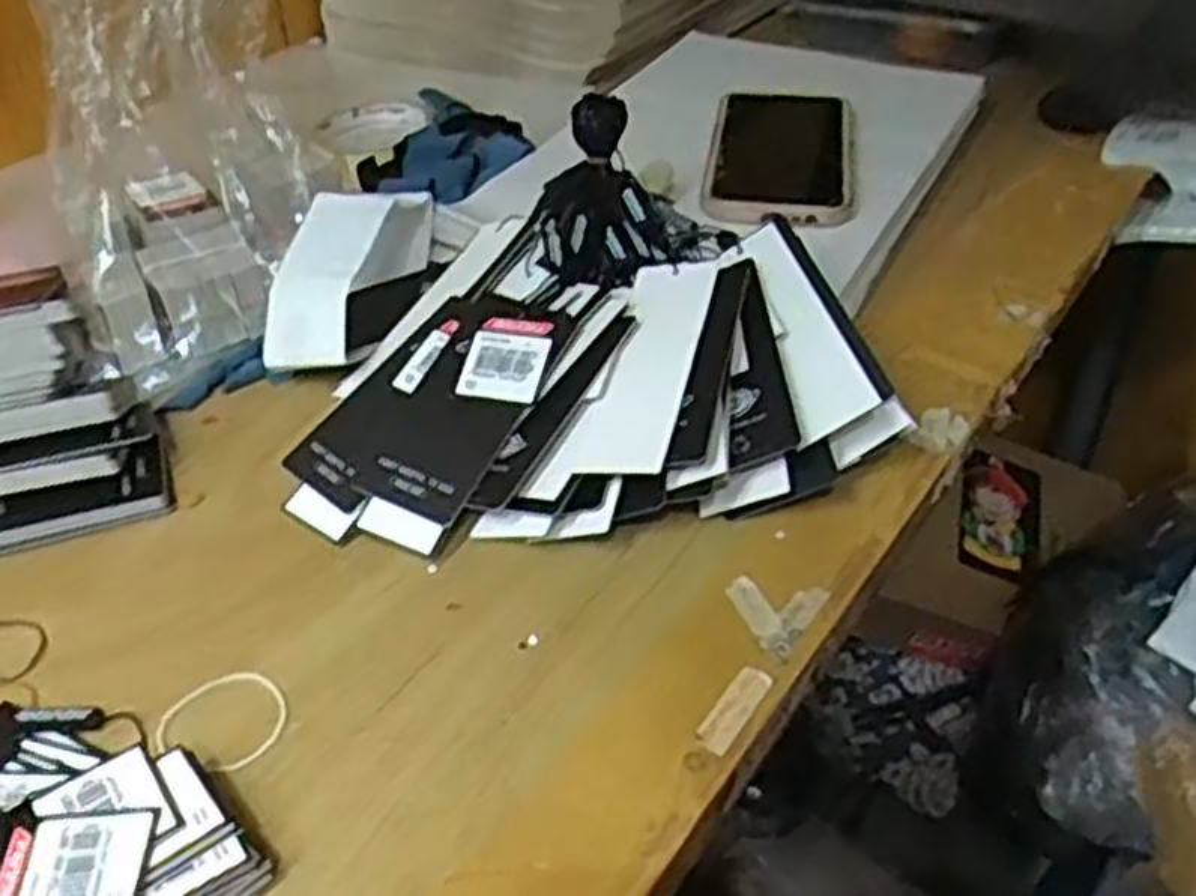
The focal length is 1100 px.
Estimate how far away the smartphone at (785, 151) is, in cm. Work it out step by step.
Edge pixels: (706, 159), (852, 159)
True span across the line of sight ≈ 8.5 cm
Span in pixels = 852 - 706 = 146 px
Depth = focal length × true span / span in pixels = 1100 × 8.5 / 146 = 64.0 cm
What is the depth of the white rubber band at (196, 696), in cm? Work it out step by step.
Edge pixels: (157, 723), (287, 723)
True span across the line of sight ≈ 4.4 cm
Span in pixels = 287 - 157 = 130 px
Depth = focal length × true span / span in pixels = 1100 × 4.4 / 130 = 37.2 cm
